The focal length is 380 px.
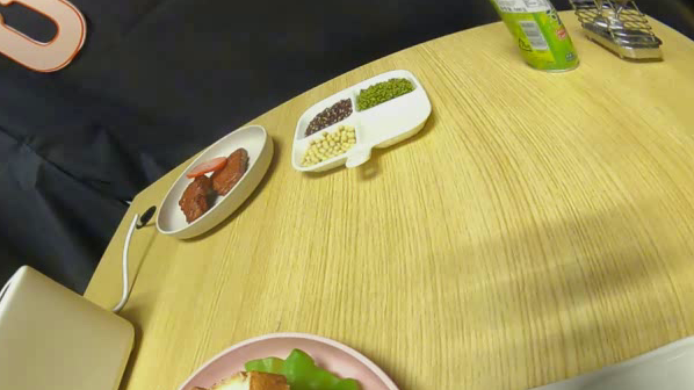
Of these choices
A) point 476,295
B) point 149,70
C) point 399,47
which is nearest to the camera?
point 476,295

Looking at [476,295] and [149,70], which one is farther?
[149,70]

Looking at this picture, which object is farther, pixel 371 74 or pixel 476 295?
pixel 371 74

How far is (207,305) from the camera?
12.69 inches

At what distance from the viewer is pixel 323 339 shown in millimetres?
196

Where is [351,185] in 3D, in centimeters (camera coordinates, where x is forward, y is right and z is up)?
(33.8, 0.4, 1.0)

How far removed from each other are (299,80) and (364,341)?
584mm

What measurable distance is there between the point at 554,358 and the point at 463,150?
0.190 metres

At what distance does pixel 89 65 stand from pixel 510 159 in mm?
820

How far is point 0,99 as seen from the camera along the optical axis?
69.4 cm

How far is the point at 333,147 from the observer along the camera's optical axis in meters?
0.375

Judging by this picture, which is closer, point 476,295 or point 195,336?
point 476,295

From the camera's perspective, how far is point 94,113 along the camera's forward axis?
779 millimetres

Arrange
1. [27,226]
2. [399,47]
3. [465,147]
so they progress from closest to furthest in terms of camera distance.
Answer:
[465,147]
[399,47]
[27,226]

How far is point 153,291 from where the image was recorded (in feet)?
1.304

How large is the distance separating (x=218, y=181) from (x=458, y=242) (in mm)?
331

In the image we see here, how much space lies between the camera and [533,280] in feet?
0.642

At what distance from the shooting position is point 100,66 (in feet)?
2.182

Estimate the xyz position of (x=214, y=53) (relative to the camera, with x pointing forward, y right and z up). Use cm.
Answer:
(64.6, -22.1, 31.9)

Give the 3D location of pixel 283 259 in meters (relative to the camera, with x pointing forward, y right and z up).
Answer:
(0.315, -0.053, -0.062)

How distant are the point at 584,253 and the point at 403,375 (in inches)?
5.31

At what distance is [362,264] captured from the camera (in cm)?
26.7

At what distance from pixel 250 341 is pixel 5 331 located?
225 mm
